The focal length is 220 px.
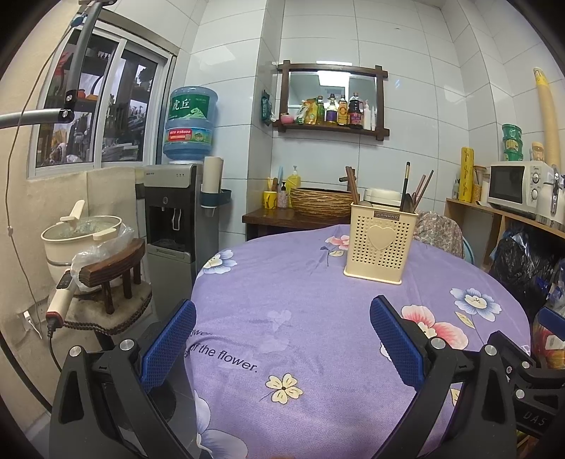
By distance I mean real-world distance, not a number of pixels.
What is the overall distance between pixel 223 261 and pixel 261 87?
1087 mm

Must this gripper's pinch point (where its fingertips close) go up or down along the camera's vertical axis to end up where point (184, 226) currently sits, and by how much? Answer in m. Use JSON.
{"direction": "up", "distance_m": 0.083}

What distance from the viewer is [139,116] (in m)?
0.870

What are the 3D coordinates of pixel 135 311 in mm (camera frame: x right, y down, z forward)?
(-380, 191, 438)

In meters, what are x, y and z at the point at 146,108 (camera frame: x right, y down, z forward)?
(-0.774, -0.723, 0.883)

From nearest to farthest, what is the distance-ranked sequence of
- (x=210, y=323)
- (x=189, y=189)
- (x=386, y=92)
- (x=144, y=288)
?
(x=210, y=323) < (x=144, y=288) < (x=189, y=189) < (x=386, y=92)

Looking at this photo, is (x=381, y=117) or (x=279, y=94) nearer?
(x=381, y=117)

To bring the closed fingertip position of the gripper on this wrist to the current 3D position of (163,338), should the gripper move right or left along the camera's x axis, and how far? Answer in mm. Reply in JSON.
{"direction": "left", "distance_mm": 47}

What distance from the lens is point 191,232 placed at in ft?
3.110

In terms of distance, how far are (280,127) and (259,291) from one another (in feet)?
4.140

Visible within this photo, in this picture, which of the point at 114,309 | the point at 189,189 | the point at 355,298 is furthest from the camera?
the point at 189,189

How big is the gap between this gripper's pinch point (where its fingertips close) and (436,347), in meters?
0.092

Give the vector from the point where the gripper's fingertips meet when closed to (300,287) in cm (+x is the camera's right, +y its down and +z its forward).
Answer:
(3.2, 6.0, 26.5)

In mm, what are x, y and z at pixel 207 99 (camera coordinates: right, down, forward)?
(-374, -673, 865)

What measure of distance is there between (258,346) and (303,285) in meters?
0.183

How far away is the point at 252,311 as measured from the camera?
0.313 m

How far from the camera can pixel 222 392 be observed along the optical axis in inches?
6.93

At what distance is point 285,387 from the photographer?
0.601 ft

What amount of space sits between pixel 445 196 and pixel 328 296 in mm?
1429

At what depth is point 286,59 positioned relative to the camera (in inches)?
47.75

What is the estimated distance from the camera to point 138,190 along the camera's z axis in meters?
0.906

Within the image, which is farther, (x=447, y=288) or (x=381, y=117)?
(x=381, y=117)

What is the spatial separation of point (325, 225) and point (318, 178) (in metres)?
0.536

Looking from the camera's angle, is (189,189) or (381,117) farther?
(381,117)

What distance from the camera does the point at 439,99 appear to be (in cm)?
102.9

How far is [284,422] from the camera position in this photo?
14.3cm

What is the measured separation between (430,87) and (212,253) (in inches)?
74.79
